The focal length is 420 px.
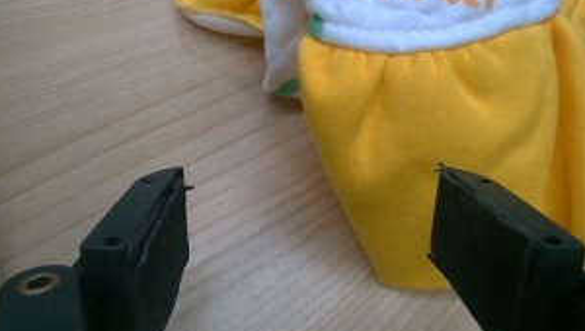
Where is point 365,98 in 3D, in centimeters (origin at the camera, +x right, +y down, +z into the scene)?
(1.9, -1.8, 11.3)

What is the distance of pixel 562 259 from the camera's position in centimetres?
6.7

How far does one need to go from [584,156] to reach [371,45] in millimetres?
73

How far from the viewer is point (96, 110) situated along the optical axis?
156 mm

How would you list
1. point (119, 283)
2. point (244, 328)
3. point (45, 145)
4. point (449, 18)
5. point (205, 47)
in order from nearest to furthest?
point (119, 283) → point (449, 18) → point (244, 328) → point (45, 145) → point (205, 47)

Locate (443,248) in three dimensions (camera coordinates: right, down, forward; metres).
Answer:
(0.032, 0.018, 0.092)

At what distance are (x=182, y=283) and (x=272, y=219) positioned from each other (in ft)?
0.119

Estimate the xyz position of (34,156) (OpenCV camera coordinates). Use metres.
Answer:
(-0.091, -0.003, 0.143)

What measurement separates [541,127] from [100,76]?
0.495ft

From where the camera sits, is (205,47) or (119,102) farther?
(205,47)

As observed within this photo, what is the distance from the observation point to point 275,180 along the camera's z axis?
15.2 cm

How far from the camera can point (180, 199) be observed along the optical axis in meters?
0.092

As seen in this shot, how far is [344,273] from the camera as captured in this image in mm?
138

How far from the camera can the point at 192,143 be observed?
0.155 metres

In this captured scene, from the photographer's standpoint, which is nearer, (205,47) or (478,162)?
(478,162)

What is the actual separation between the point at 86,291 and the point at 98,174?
3.44 inches

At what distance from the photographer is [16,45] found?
167 millimetres

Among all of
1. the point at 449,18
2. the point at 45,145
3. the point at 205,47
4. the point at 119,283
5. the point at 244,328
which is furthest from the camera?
the point at 205,47

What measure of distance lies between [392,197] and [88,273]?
0.068 meters

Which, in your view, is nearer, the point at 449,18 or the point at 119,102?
the point at 449,18

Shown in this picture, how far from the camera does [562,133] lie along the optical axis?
131mm

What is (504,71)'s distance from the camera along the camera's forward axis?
11.5 centimetres

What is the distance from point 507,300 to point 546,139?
2.00 inches
